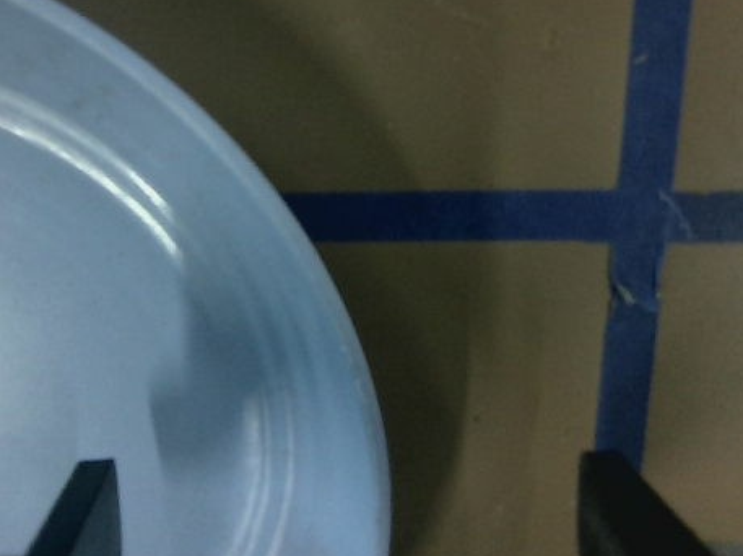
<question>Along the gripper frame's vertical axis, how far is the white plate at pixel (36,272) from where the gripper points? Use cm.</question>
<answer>up by 4.6</answer>
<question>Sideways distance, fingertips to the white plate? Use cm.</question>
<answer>left by 6.1</answer>
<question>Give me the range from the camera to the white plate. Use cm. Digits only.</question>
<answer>14.6</answer>
